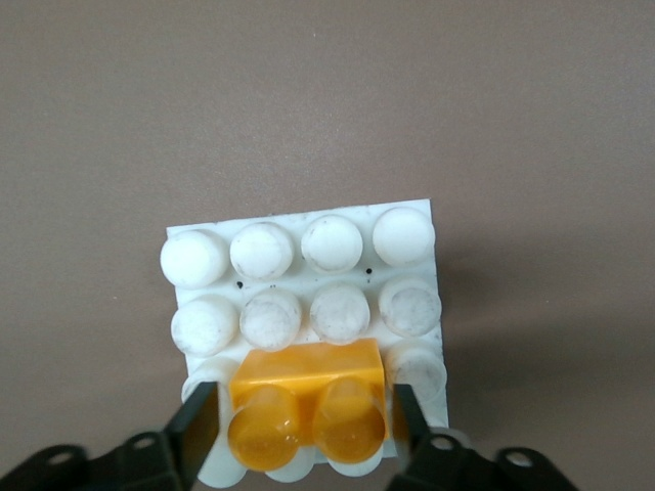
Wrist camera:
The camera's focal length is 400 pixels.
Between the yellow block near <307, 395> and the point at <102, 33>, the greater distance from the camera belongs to the point at <102, 33>.
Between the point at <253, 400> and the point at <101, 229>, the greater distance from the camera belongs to the point at <101, 229>.
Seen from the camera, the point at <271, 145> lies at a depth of 189 mm.
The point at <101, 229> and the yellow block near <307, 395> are 131 mm apart.
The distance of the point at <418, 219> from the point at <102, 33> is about 171 mm.
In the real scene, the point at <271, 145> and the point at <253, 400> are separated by 114 mm, point to point.
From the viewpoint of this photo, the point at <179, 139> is 190 mm away.
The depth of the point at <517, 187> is 187 mm.
